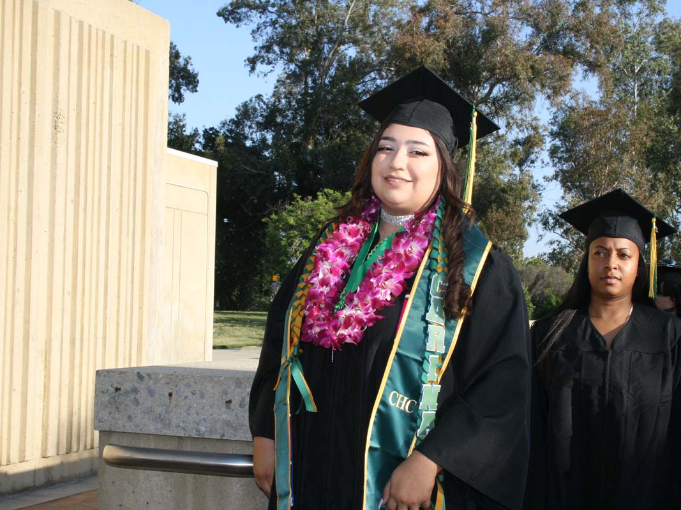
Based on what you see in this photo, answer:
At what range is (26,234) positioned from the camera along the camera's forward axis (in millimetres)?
5259

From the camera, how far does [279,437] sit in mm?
2343

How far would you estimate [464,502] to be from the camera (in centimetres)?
217

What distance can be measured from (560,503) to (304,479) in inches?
55.2

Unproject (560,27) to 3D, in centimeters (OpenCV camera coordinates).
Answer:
(771, -799, 2709)

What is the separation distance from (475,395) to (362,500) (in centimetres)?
42

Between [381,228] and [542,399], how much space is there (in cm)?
131

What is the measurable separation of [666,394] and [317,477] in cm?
175

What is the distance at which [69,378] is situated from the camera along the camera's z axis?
5602 millimetres

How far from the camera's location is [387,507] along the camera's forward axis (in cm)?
211

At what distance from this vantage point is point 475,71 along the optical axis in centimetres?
2669

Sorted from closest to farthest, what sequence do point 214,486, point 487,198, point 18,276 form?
point 214,486, point 18,276, point 487,198

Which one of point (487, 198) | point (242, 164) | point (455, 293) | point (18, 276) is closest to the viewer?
point (455, 293)

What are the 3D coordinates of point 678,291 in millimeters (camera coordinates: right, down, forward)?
(2617, 284, 5980)

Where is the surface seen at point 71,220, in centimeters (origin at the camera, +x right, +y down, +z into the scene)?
(-194, -25, 562)

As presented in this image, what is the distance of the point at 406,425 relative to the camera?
2.16 meters

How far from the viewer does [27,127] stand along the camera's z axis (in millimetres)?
5244

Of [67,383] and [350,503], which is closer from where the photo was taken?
[350,503]

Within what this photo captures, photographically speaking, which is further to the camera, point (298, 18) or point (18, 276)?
point (298, 18)

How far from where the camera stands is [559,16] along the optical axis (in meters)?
26.9

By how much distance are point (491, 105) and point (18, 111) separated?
77.7 feet

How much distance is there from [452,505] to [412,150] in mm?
1061

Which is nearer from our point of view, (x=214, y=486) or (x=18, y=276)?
(x=214, y=486)
